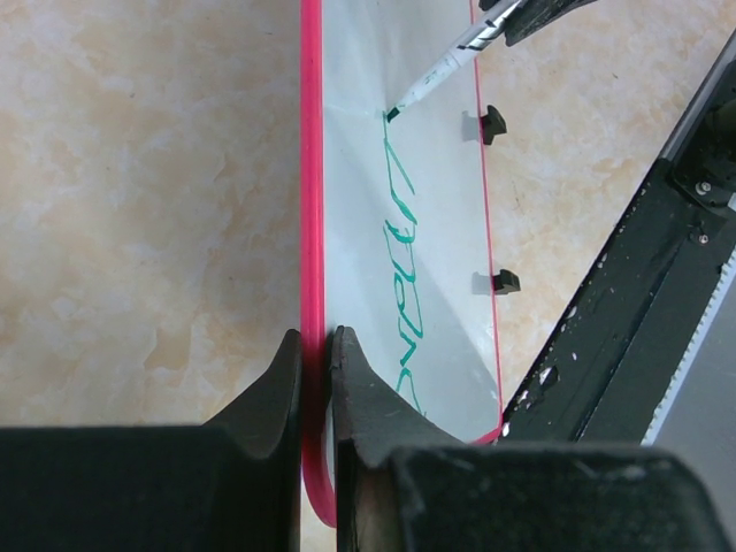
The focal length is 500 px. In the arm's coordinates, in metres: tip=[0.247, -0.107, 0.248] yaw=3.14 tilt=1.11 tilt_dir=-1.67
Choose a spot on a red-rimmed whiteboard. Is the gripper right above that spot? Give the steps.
Red-rimmed whiteboard: pixel (396, 209)
Where the gripper would land: (260, 371)
Error right in the image ~ 0.042 m
Error up in the image ~ 0.061 m
Image right, in the arm's axes = (cos(yaw), sin(yaw)) = (cos(3.14), sin(3.14)) = (-1.000, 0.002)
Image up, in the arm's axes = (-sin(yaw), cos(yaw)) = (-0.002, -1.000)
Move = error right * image right + error up * image up = 0.042 * (-1.000, 0.002) + 0.061 * (-0.002, -1.000) = (-0.042, -0.061) m
Target = tip + move = (0.247, -0.107) + (-0.042, -0.061) = (0.205, -0.168) m
Length of the move = sqrt((-0.042)**2 + (-0.061)**2) = 0.074 m
Lined up (within 0.02 m)? 0.074 >= 0.02, so no
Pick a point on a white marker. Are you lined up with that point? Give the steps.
White marker: pixel (483, 31)
Where the gripper would land: (260, 371)
Error right in the image ~ 0.065 m
Error up in the image ~ 0.121 m
Image right, in the arm's axes = (cos(yaw), sin(yaw)) = (cos(3.14), sin(3.14)) = (-1.000, 0.002)
Image up, in the arm's axes = (-sin(yaw), cos(yaw)) = (-0.002, -1.000)
Move = error right * image right + error up * image up = 0.065 * (-1.000, 0.002) + 0.121 * (-0.002, -1.000) = (-0.065, -0.121) m
Target = tip + move = (0.247, -0.107) + (-0.065, -0.121) = (0.182, -0.228) m
Length of the move = sqrt((-0.065)**2 + (-0.121)**2) = 0.137 m
Lined up (within 0.02 m)? 0.137 >= 0.02, so no
